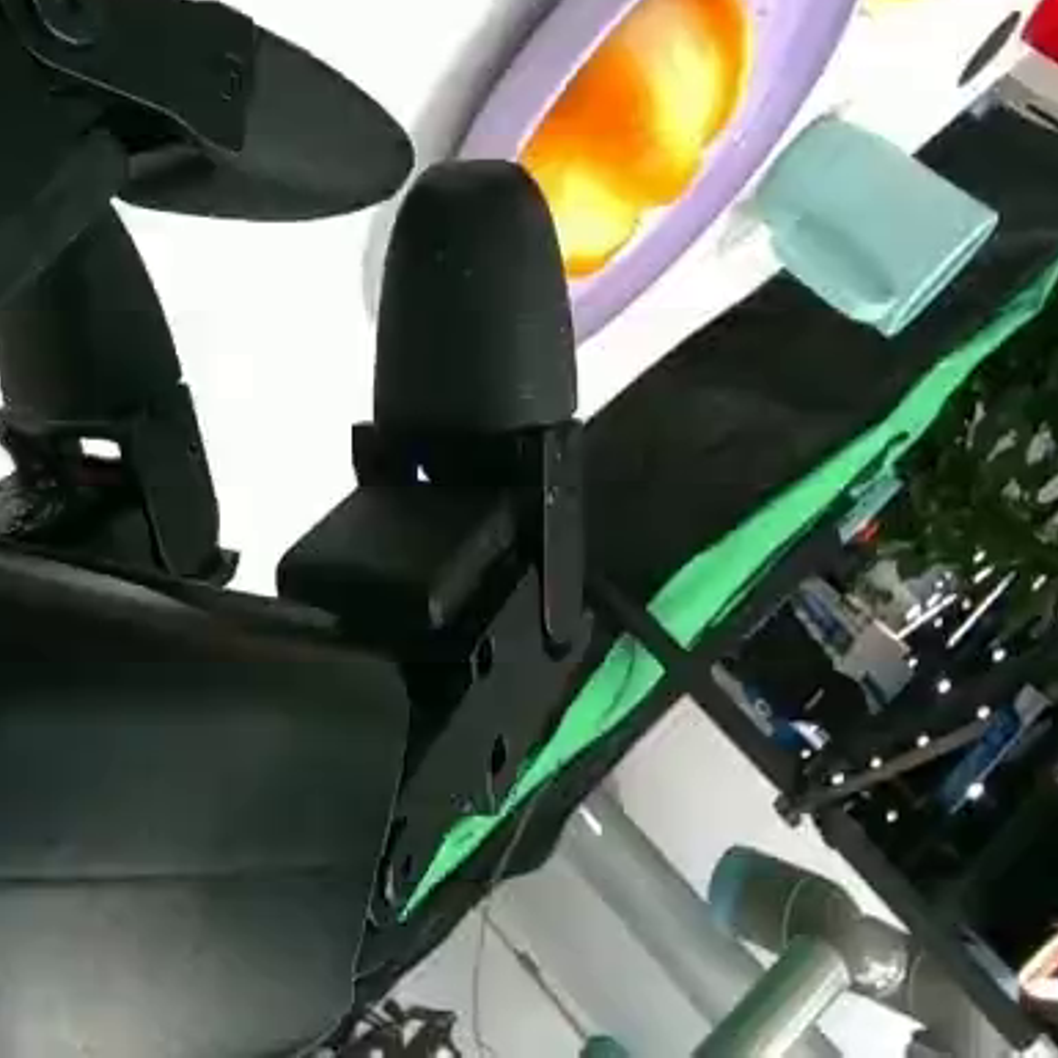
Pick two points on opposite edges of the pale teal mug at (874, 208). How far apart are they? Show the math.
Actual size: about 8.2 cm
Endpoints: (813, 292), (912, 157)
Apparent size = sqrt((912 - 813)^2 + (292 - 157)^2) = 167 px
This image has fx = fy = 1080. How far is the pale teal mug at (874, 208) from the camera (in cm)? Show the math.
Depth = focal length * actual size / apparent size = 1080 * 8.2 / 167 = 53.0 cm
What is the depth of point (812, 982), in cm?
123.6
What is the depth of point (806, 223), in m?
0.529
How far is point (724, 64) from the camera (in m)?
0.285
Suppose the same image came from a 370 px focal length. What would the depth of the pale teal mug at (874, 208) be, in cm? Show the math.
Depth = focal length * actual size / apparent size = 370 * 8.2 / 167 = 18.2 cm
